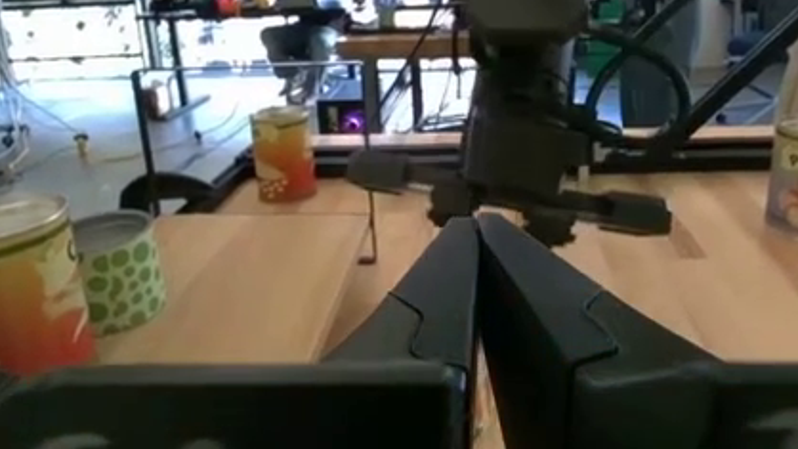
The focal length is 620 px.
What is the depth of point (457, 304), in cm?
7.2
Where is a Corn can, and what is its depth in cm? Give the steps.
Position in the image: (283, 153)
Opposite edges: (277, 107), (288, 201)
Span in the image = √((288 − 277)² + (201 − 107)²) = 95 px
Actual span ≈ 10.7 cm
Depth = focal length × actual span / span in the image = 620 × 10.7 / 95 = 69.8 cm
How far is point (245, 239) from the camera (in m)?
0.504
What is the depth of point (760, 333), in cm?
42.2
